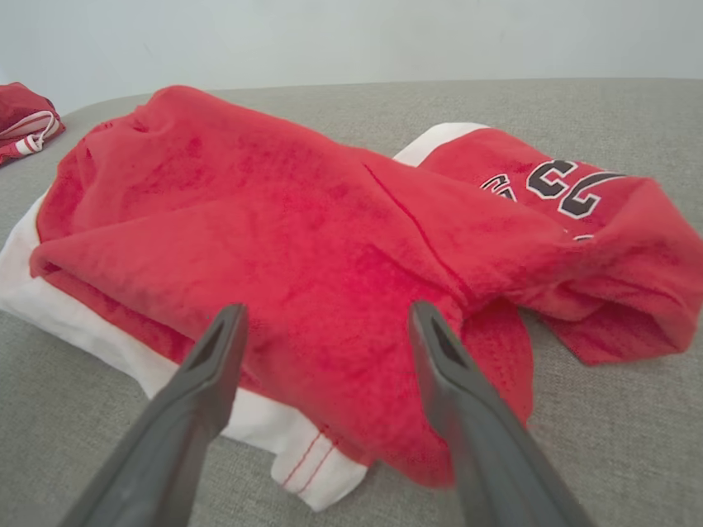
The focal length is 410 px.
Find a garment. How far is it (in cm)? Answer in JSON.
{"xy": [309, 240], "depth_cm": 15.0}
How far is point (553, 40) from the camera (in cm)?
46.0
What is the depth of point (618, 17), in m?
0.42
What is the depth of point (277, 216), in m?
0.16
